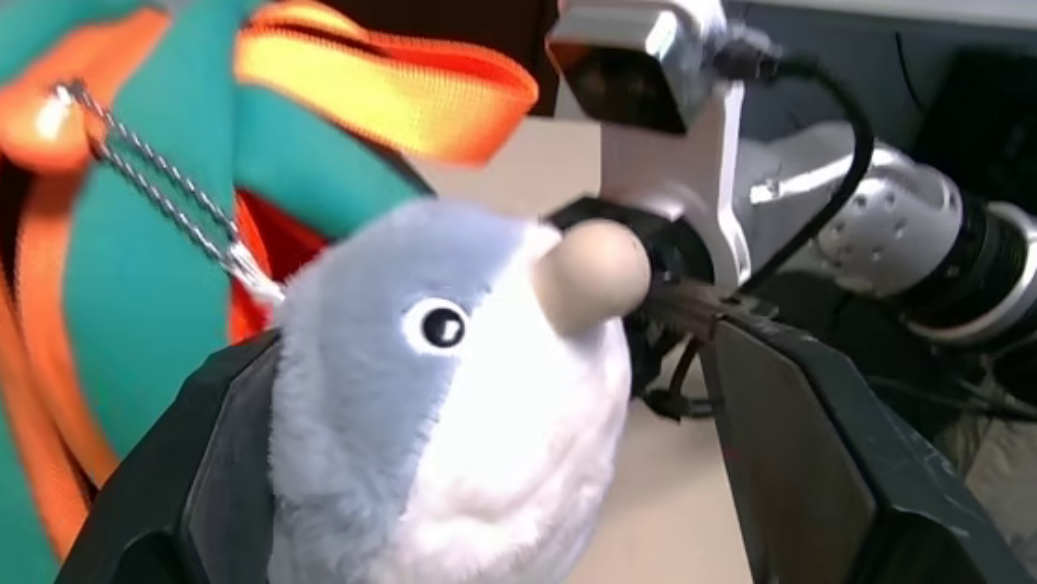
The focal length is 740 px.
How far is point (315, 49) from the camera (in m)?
0.17
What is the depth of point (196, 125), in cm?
13.9
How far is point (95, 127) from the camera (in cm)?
13.3
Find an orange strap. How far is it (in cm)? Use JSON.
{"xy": [441, 101], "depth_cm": 17.0}
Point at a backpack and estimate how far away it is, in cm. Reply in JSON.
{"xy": [45, 296], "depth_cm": 12.7}
